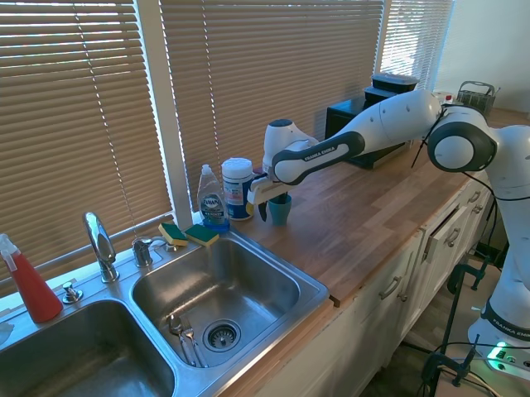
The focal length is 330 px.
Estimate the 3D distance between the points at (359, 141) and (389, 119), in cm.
7.8
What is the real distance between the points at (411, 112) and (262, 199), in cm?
50.0
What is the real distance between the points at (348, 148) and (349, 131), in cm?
4.0
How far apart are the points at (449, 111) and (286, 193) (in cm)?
54.9
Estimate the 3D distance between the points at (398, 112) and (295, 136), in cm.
29.4
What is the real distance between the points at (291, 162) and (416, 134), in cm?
29.6
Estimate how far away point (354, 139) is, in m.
0.772
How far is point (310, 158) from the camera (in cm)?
83.1
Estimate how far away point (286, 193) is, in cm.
112.8
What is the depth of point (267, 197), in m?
1.059
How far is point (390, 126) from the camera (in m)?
0.746
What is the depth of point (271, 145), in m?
0.959
